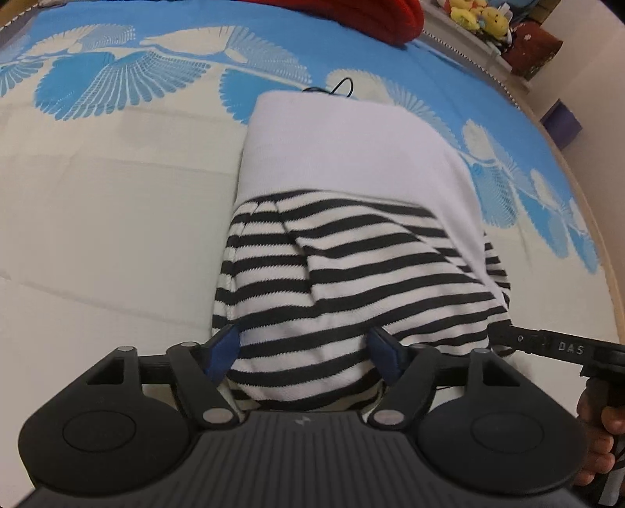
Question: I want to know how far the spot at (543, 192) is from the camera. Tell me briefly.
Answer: Roughly 58.4 cm.

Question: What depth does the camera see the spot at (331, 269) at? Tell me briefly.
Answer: 15.9 cm, roughly.

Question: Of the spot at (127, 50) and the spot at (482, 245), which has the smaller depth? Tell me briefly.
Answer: Pretty sure it's the spot at (482, 245).

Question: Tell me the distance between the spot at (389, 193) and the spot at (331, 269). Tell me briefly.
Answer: Close to 8.5 cm.

